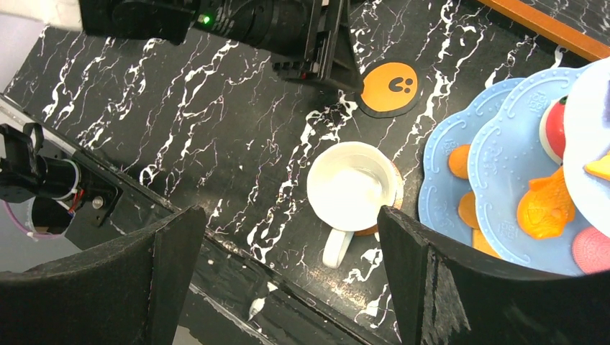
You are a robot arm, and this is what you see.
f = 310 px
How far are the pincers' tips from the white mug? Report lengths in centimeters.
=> 17.7 centimetres
